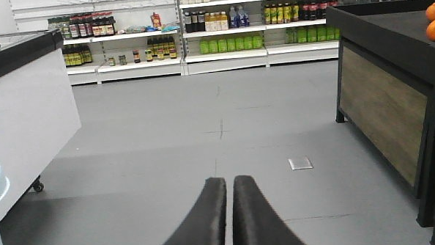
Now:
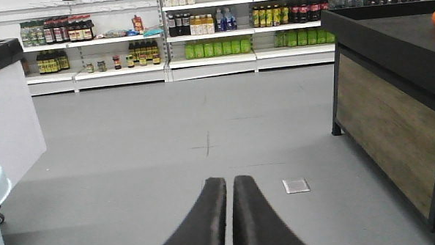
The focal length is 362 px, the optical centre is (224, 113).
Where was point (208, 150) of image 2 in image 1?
[221, 134]
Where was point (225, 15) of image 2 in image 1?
[239, 12]
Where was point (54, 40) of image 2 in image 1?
[79, 35]
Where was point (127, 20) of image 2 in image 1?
[146, 17]
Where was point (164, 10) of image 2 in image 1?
[181, 8]
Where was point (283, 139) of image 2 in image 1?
[290, 126]
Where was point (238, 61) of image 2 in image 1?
[250, 57]
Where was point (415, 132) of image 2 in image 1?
[404, 111]
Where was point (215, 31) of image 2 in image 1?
[229, 27]
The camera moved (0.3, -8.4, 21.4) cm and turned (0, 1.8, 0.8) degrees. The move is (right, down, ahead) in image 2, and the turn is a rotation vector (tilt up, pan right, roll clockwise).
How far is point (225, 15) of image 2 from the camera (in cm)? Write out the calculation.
Same point in image 1: (239, 12)
Lens distortion: small
Corrected for the turn = (239, 12) rotated by (0, -1.8, -0.8) degrees = (226, 12)
Parallax in y = 12 - 15 = -3 px, too small to triangulate
Depth ~ 373.1 cm
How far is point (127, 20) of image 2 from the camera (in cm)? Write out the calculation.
Same point in image 1: (146, 17)
Lens distortion: small
Corrected for the turn = (146, 17) rotated by (0, -1.8, -0.8) degrees = (133, 17)
Parallax in x = 133 - 127 = 6 px, too small to triangulate
Depth ~ 390.7 cm
